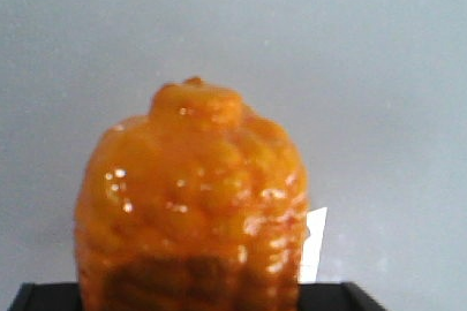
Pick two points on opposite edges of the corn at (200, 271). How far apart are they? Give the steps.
Actual size ≈ 3.8 cm
Edge pixels: (78, 271), (296, 271)
Size in the image = 296 - 78 = 218 px
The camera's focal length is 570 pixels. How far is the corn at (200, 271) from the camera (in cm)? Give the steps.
Depth = focal length × actual size / size in the image = 570 × 3.8 / 218 = 9.9 cm
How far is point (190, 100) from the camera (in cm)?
9.8
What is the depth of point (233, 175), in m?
0.092
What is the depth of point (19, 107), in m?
0.138
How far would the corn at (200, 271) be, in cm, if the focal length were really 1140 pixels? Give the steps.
Depth = focal length × actual size / size in the image = 1140 × 3.8 / 218 = 19.9 cm
